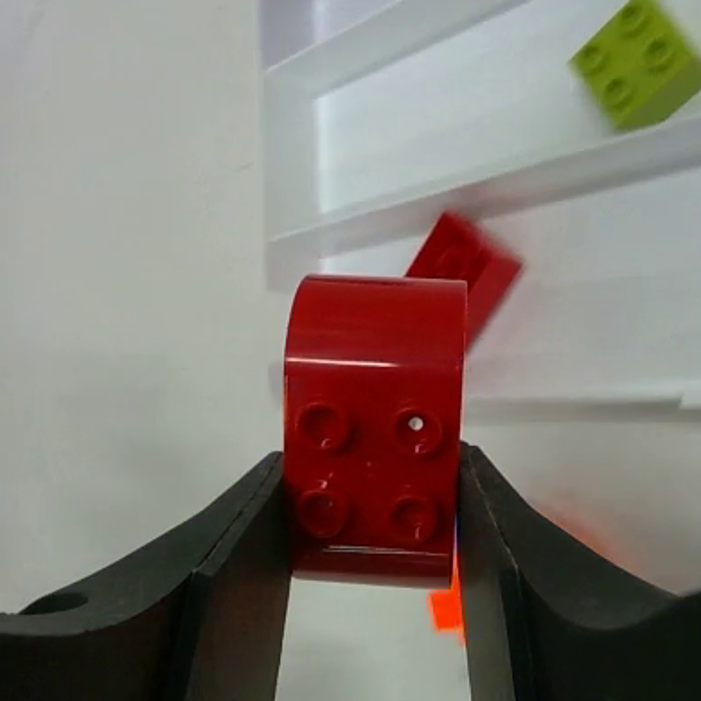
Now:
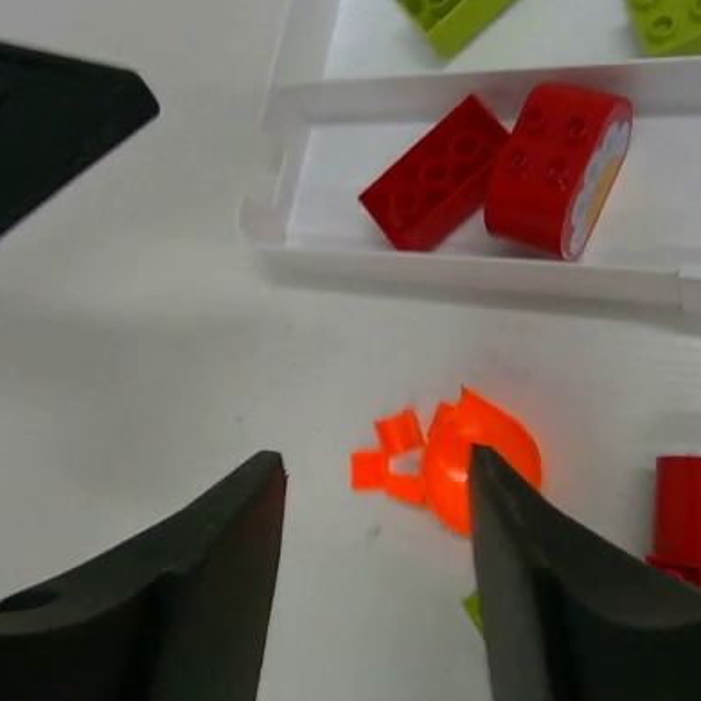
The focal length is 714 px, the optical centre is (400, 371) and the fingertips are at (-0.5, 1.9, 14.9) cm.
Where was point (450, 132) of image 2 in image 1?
[437, 251]
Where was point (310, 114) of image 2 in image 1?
[316, 250]
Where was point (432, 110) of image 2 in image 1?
[417, 223]
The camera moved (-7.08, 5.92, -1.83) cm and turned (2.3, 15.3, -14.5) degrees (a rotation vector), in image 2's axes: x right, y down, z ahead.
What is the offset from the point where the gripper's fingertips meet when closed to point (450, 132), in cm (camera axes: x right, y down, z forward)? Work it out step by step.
In image 1: (437, 251)
Lens distortion: small
Without the rotation = (437, 251) rotated by (-2.3, -15.3, 14.5) degrees = (272, 267)
Disparity in x = 272 − 450 = -178 px
Pixels from centre = 272 − 400 = -128 px
Depth = (focal length × move right − pixels from centre × move ahead) ÷ disparity = (714 × (-7.08) − (-128) × (-1.83)) ÷ (-178) = (-5055.12 − 234.24) ÷ (-178) = -5289.36 ÷ (-178) = 29.7 cm
Right of the camera = (x − centre x) × depth ÷ focal length = (450 − 400) × 29.7 ÷ 714 = 2.1 cm
Down from the camera = (y − centre y) × depth ÷ focal length = (132 − 371) × 29.7 ÷ 714 = -9.9 cm
Offset = (right, down, depth) − fingertips = (2.1, -9.9, 29.7) − (-0.5, 1.9, 14.9) = (2.6, -11.8, 14.8) cm
If I closed now, would that point be between the fingertips? no
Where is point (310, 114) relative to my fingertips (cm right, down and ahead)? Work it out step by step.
In image 1: (316, 250)
Lens distortion: small
Without the rotation = (316, 250) rotated by (-2.3, -15.3, 14.5) degrees = (147, 229)
Disparity in x = 147 − 310 = -163 px
Pixels from centre = 147 − 400 = -253 px
Depth = (focal length × move right − pixels from centre × move ahead) ÷ disparity = (714 × (-7.08) − (-253) × (-1.83)) ÷ (-163) = (-5055.12 − 462.99) ÷ (-163) = -5518.11 ÷ (-163) = 33.9 cm
Right of the camera = (x − centre x) × depth ÷ focal length = (310 − 400) × 33.9 ÷ 714 = -4.3 cm
Down from the camera = (y − centre y) × depth ÷ focal length = (114 − 371) × 33.9 ÷ 714 = -12.2 cm
Offset = (right, down, depth) − fingertips = (-4.3, -12.2, 33.9) − (-0.5, 1.9, 14.9) = (-3.8, -14.1, 19.0) cm
If I closed now, would that point be between the fingertips? no
